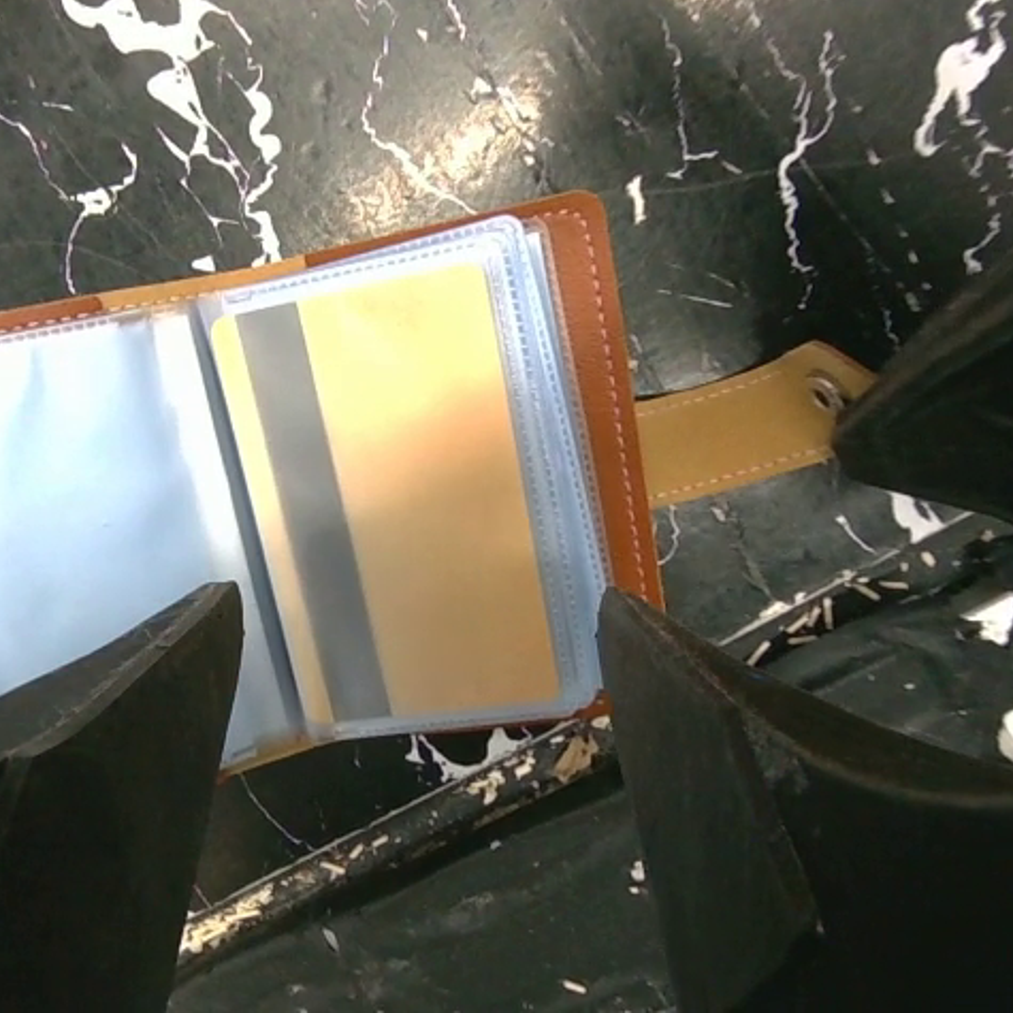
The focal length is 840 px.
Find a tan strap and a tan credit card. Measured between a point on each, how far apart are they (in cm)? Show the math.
Tan strap: pixel (758, 425), depth ≈ 16.4 cm
Tan credit card: pixel (365, 389), depth ≈ 15.6 cm
Gap in the image plane ≈ 7.7 cm
Depth gap = 16.4 - 15.6 = 0.8 cm
Total distance = √(gap in the image plane² + depth gap²) = √(7.7² + 0.8²) = 7.7 cm
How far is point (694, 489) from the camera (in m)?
0.169
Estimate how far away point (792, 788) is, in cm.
7.2
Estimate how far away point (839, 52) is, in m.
0.155
